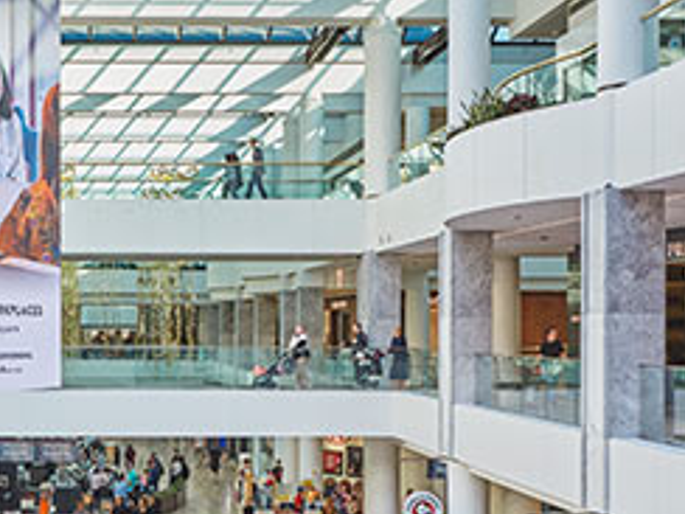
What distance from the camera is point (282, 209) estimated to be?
2511 cm

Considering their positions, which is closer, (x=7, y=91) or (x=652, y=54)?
(x=7, y=91)

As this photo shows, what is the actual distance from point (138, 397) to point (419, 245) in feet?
17.3

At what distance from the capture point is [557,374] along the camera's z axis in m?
15.8

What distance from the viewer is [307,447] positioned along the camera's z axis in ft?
110

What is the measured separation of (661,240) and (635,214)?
48cm

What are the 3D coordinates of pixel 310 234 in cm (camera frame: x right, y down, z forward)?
(-68, -41, 2500)

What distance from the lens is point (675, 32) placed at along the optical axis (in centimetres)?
1316

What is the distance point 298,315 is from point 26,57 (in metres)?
27.7

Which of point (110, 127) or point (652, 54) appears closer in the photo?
point (652, 54)

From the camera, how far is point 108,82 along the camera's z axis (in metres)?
31.1

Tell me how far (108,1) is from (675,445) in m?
14.4

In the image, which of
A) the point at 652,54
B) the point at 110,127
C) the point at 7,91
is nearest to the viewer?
the point at 7,91

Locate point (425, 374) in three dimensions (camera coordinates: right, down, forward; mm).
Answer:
(1165, 1798, 20819)

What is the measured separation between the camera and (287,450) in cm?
3624

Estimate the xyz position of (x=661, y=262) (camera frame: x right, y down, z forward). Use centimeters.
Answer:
(314, 7, 1438)

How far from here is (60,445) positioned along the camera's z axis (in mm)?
31819

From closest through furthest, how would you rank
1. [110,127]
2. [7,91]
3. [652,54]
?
[7,91] → [652,54] → [110,127]

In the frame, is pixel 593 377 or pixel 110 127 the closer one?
pixel 593 377

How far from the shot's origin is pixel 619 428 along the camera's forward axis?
14115 millimetres

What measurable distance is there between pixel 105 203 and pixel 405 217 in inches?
235

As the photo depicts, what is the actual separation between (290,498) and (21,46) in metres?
22.8

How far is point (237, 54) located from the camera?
101 ft
